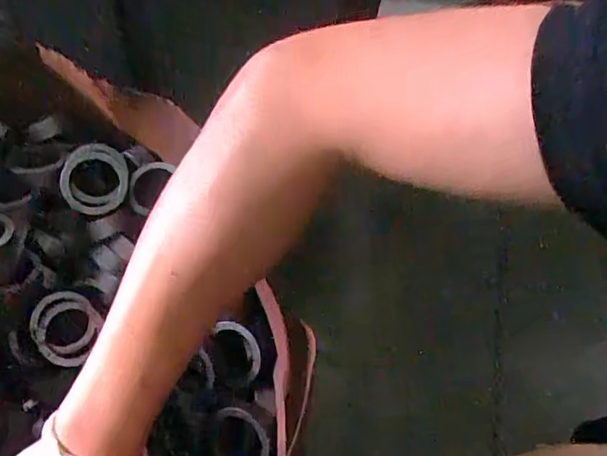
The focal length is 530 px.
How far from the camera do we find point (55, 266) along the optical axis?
0.45 m

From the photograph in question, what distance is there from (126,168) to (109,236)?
62 mm

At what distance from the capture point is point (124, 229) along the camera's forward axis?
44.9 cm

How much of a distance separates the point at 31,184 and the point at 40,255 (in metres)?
0.06

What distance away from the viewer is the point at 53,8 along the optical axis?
399mm

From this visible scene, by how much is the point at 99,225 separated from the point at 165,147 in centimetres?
9.3

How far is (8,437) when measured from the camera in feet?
1.33

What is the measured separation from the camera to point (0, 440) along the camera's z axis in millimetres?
402

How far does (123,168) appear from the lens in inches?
17.83

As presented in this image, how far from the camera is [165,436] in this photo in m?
0.41

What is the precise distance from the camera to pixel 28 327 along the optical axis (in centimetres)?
42.9

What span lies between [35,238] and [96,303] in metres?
0.07

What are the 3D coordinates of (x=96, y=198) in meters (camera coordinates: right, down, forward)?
(-0.177, -0.025, 0.438)

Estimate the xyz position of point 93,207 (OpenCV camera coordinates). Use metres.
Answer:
(-0.179, -0.017, 0.437)

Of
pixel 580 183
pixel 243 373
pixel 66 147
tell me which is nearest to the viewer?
pixel 580 183

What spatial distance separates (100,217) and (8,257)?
0.256 ft

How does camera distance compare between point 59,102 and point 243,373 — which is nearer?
point 243,373

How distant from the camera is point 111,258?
451 mm

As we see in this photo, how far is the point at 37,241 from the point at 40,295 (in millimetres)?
46

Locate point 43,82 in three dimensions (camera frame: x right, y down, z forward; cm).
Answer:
(-24.9, -13.9, 48.9)

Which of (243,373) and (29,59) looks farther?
(29,59)

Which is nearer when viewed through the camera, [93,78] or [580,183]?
[580,183]

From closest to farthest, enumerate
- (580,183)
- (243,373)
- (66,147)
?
(580,183) < (243,373) < (66,147)
